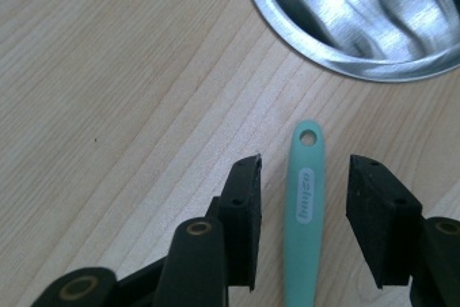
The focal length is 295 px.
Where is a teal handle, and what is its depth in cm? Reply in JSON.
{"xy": [303, 224], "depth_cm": 12.8}
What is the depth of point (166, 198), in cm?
13.8
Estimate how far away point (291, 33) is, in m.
0.142
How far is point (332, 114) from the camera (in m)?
0.142
